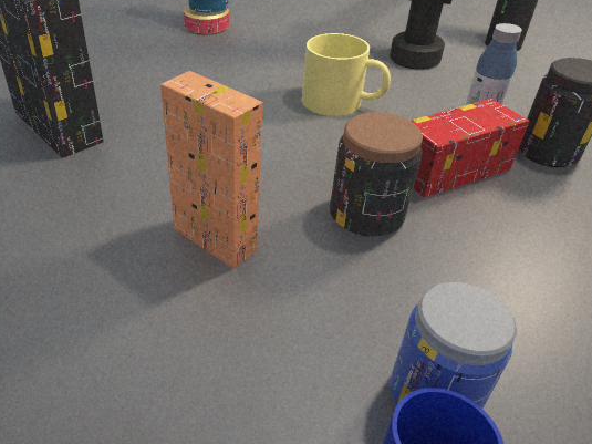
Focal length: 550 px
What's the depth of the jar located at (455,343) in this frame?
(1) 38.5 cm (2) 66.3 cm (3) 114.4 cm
1
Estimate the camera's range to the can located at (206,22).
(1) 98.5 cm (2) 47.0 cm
1
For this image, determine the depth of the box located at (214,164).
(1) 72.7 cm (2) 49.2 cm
2
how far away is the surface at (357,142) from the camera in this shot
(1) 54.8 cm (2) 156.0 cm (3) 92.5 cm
1
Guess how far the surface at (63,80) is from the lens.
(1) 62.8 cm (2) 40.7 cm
1
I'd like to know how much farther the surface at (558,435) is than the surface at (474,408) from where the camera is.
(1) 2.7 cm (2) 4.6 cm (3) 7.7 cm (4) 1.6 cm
3
